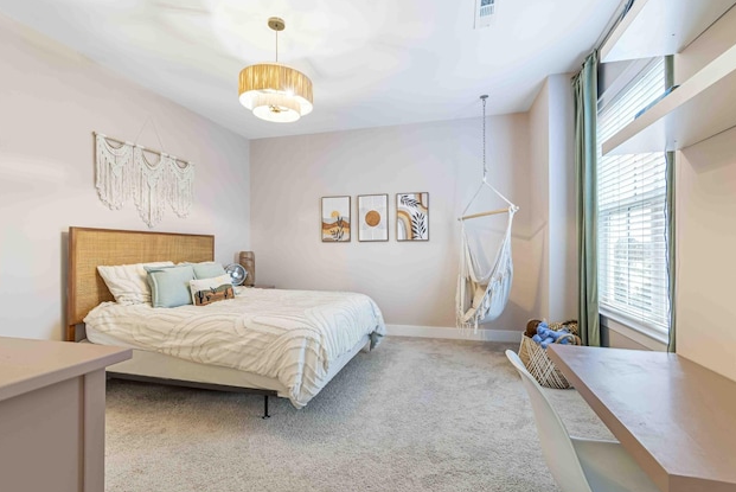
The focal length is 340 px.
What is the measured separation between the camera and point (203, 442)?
1892 millimetres

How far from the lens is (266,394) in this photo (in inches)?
83.2

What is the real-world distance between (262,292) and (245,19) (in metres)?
2.38

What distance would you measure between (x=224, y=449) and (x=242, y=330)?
65 centimetres

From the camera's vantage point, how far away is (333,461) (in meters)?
1.72

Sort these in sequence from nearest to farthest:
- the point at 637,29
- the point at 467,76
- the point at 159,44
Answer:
the point at 637,29
the point at 159,44
the point at 467,76

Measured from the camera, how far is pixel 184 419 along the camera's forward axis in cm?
216

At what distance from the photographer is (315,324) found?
2191 millimetres

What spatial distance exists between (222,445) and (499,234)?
3.32m

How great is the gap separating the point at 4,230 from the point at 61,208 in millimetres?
382

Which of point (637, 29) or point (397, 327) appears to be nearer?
point (637, 29)

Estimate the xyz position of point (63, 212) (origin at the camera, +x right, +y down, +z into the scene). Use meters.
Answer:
(-2.27, -0.25, 2.54)

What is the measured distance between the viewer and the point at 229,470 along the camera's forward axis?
1.66 metres

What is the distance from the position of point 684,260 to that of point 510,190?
2.87 m

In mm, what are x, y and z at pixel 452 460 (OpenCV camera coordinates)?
(429, 1092, 1710)

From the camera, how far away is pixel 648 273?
1.99m

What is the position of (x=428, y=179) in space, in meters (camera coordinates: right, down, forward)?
(0.74, -0.80, 4.09)

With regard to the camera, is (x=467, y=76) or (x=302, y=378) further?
(x=467, y=76)

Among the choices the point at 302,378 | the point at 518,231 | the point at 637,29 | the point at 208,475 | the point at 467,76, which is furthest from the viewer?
the point at 518,231

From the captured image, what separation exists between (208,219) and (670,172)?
4.07 meters

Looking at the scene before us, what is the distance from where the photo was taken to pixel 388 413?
87.1 inches

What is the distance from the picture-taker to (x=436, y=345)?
12.1ft

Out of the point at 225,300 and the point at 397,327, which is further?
the point at 397,327
